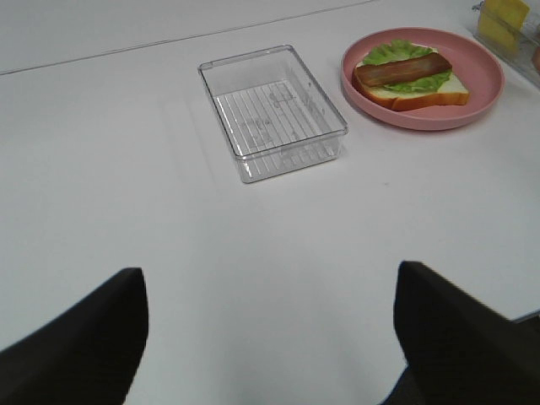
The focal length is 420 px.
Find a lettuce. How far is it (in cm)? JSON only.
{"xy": [400, 50], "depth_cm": 59.6}
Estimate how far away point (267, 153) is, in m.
0.45
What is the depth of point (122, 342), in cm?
10.2
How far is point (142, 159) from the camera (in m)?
0.51
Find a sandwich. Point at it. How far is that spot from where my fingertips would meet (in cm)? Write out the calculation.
Where the fingertips would meet: pixel (268, 293), depth ≈ 12.1 cm
Sandwich: pixel (403, 76), depth ≈ 54.9 cm
Forward = object depth - fingertip depth = 54.9 - 12.1 = 42.8 cm
Right of the fingertips ≈ 17.7 cm
Down from the fingertips ≈ -17.3 cm
Total distance = sqrt(forward^2 + right^2 + down^2) = sqrt(42.8^2 + 17.7^2 + (-17.3)^2) = 49.4 cm
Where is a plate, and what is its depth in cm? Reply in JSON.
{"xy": [477, 67], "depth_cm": 58.2}
